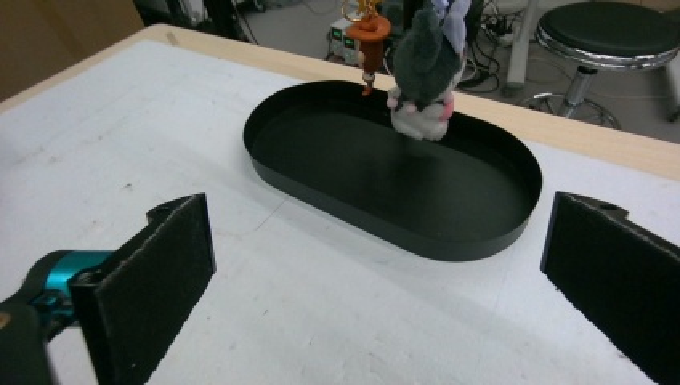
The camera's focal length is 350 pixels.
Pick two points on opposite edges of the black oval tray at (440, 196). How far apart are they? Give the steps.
Actual span ≈ 29.9 cm
Edge pixels: (255, 109), (527, 218)
Span in pixels = √((527 − 255)² + (218 − 109)²) = 293 px
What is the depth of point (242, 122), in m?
0.422
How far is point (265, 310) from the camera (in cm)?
26.6
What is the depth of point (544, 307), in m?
0.246
